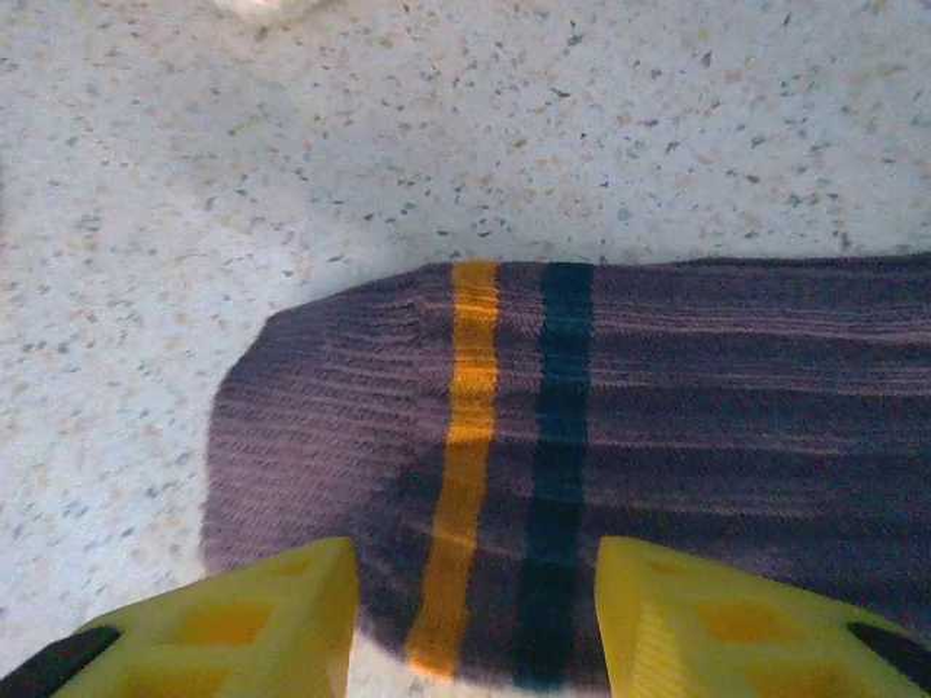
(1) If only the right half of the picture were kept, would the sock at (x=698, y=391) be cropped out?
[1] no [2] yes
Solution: 1
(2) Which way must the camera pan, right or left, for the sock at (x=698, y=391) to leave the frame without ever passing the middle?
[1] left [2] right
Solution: 1
